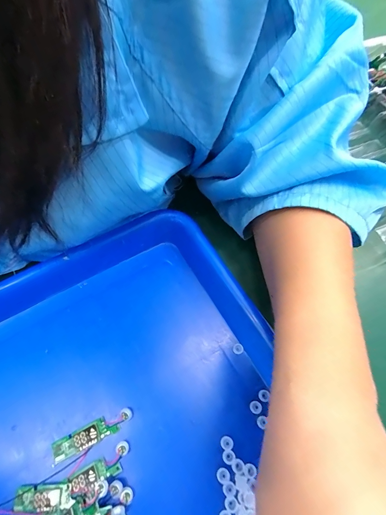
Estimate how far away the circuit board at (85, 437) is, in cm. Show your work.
Edges: (54, 459), (118, 424)
True span ≈ 4.9 cm
Span in pixels = √((118 - 54)² + (459 - 424)²) = 73 px
Focal length ≈ 280 px
Distance from the camera = focal length · true span / span in pixels = 280 · 4.9 / 73 = 18.8 cm
